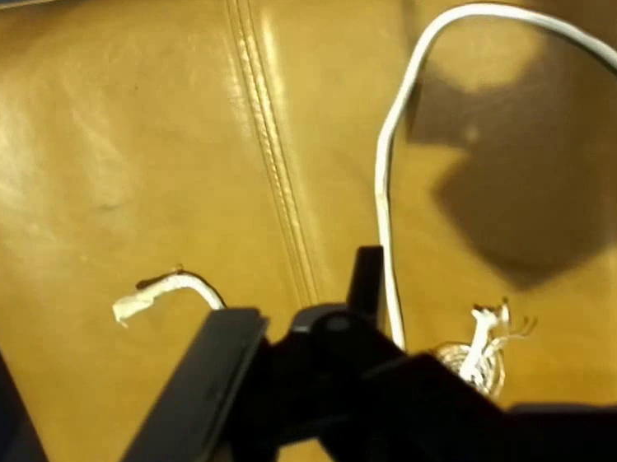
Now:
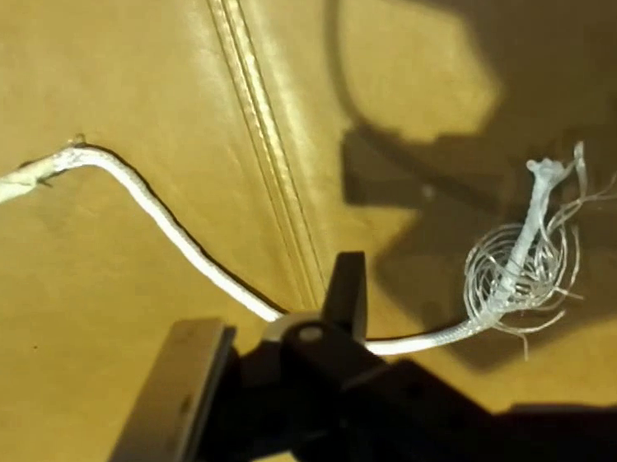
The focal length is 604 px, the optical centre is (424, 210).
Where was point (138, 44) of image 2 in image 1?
[225, 215]
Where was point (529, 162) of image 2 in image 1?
[473, 311]
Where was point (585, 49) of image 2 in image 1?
[509, 245]
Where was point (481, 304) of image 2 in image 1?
hidden
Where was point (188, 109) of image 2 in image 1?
[254, 257]
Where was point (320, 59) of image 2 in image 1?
[342, 234]
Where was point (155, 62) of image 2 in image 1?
[235, 226]
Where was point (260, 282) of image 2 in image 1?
hidden
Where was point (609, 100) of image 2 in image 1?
[525, 276]
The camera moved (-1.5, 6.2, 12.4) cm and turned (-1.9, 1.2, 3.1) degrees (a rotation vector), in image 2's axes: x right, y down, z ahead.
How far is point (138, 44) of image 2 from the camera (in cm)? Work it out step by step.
Match in image 1: (225, 215)
Lens distortion: small
Without the rotation = (225, 215) rotated by (1.9, -1.2, -3.1) degrees = (211, 206)
Parallax in y = 206 − 44 = 162 px
Pixels from centre = 206 − 210 = -4 px
Depth = (focal length × move down − pixels from centre × move ahead) ÷ parallax = (604 × 6.2 − (-4) × 12.4) ÷ 162 = (3744.8 − (-49.6)) ÷ 162 = 3794.4 ÷ 162 = 23.4 cm
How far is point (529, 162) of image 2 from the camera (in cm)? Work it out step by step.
Match in image 1: (473, 311)
Lens distortion: small
Without the rotation = (473, 311) rotated by (1.9, -1.2, -3.1) degrees = (465, 288)
Parallax in y = 288 − 162 = 126 px
Pixels from centre = 288 − 210 = 78 px
Depth = (focal length × move down − pixels from centre × move ahead) ÷ parallax = (604 × 6.2 − 78 × 12.4) ÷ 126 = (3744.8 − 967.2) ÷ 126 = 2777.6 ÷ 126 = 22.0 cm
